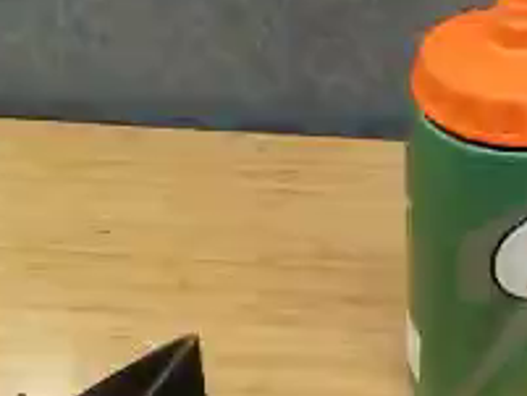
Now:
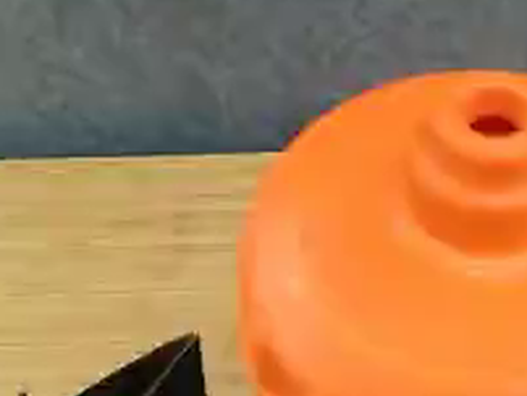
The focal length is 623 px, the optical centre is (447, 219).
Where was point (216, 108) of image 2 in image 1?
[318, 96]
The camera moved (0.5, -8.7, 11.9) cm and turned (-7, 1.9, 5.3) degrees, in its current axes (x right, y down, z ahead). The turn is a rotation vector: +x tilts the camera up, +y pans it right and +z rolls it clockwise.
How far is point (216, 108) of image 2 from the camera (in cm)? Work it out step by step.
In image 1: (318, 96)
Lens distortion: small
Corrected for the turn = (318, 96) rotated by (7, -1.9, -5.3) degrees = (277, 27)
Parallax in y = 27 - 108 = -81 px
Pixels from centre = 27 - 219 = -192 px
Depth = (focal length * move down - pixels from centre * move ahead) / parallax = (623 * (-8.7) - (-192) * 11.9) / (-81) = (-5420.1 - (-2284.8)) / (-81) = -3135.3 / (-81) = 38.7 cm
